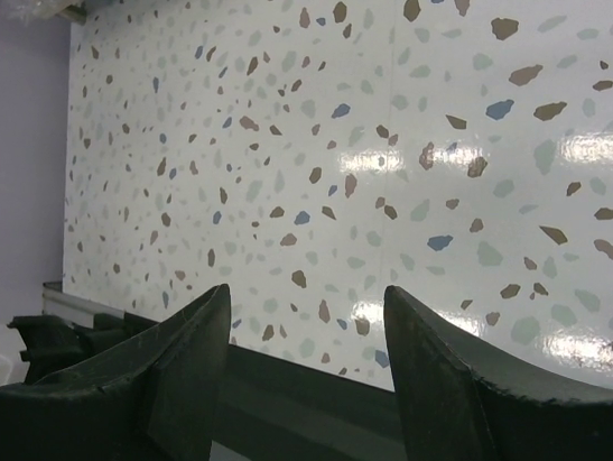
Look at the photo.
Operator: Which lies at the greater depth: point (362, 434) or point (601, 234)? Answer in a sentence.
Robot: For point (362, 434) versus point (601, 234), the deeper object is point (362, 434).
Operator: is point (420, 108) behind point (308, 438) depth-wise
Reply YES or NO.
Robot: NO.
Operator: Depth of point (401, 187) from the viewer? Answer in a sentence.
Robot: From the lens, point (401, 187) is about 35.3 centimetres away.
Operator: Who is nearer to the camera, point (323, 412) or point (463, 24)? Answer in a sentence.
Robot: Between point (323, 412) and point (463, 24), the one more in the foreground is point (463, 24).
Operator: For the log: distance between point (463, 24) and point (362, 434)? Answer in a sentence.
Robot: distance from point (463, 24) to point (362, 434) is roughly 33.2 centimetres
